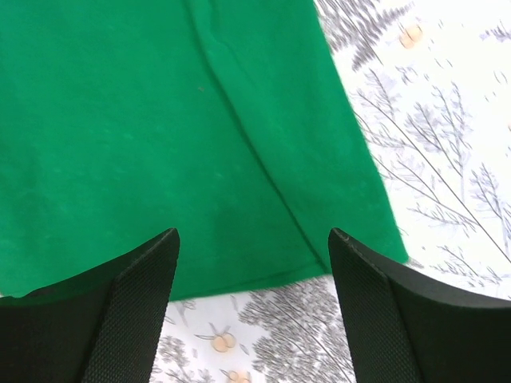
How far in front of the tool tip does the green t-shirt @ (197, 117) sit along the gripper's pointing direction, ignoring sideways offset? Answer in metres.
0.074 m.

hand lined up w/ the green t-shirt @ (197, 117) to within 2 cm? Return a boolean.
False

